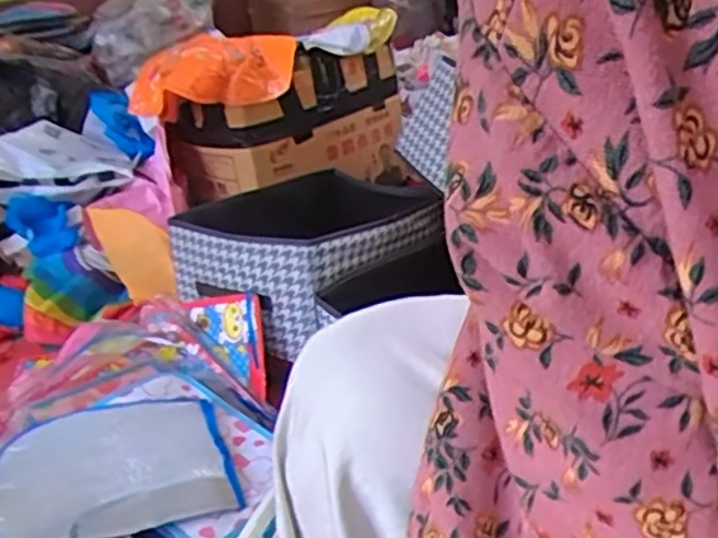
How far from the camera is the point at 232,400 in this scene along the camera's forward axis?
3.362 feet

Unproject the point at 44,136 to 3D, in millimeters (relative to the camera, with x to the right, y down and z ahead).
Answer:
(-723, -307, 1745)

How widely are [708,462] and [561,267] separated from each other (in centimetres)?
7.3

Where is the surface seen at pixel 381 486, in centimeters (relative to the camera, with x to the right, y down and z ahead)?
(1.0, 9.2, 31.9)

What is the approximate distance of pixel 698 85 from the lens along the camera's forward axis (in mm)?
158

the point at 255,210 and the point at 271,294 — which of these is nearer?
the point at 271,294

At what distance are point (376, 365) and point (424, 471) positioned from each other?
0.05m

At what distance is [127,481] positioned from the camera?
0.86 meters

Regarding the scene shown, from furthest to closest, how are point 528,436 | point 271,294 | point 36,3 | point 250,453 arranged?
point 36,3, point 271,294, point 250,453, point 528,436

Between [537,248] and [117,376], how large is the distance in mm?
953

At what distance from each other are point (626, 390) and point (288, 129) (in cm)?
131.1

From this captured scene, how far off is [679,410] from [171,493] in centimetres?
74.5

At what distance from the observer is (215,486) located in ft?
2.88

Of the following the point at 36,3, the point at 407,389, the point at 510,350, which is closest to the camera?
the point at 510,350

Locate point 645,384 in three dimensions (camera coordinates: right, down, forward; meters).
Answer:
(0.078, 0.031, 0.200)

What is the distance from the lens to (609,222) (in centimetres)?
17.8

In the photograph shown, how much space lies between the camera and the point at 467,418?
0.961 ft

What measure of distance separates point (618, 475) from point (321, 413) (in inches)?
5.94

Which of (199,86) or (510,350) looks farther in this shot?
(199,86)

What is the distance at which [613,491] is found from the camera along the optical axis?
0.670 feet

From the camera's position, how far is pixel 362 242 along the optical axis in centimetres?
108.1

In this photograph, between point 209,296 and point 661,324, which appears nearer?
point 661,324

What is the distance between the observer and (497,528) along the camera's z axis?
28.6 centimetres
